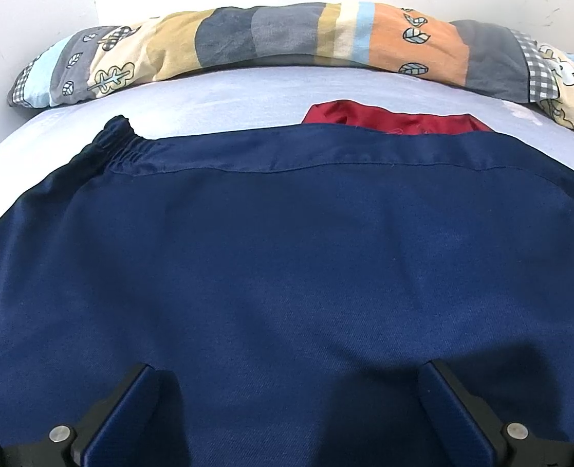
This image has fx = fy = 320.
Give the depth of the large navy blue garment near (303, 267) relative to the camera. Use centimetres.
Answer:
Around 13.1 centimetres.
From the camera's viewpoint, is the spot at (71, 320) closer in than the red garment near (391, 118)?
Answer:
Yes.
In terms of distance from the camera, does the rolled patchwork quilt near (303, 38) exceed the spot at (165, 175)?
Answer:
Yes.
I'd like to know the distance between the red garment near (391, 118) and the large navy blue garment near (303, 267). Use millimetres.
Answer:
Around 178 millimetres.
